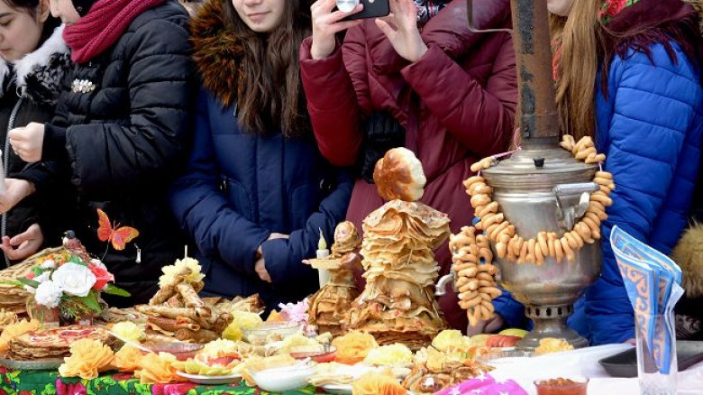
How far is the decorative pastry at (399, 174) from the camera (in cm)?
520.4
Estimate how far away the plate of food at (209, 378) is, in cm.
489.2
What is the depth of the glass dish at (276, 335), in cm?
524.4
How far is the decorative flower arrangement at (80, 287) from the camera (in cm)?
590.3
